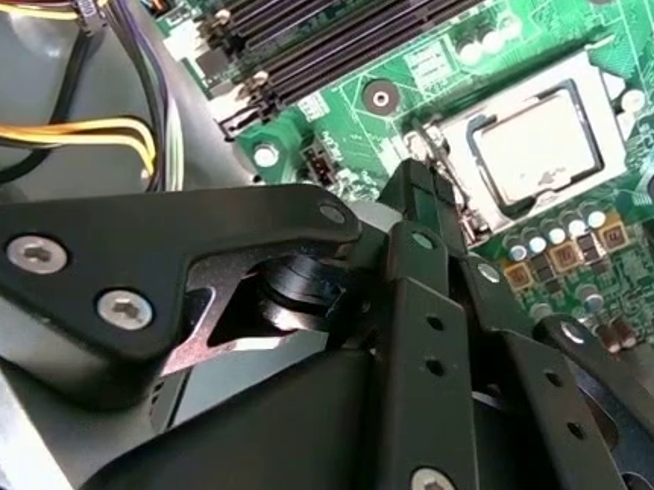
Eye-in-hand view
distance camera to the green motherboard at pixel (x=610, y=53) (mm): 181
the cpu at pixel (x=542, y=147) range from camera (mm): 190
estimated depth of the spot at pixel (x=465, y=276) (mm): 123
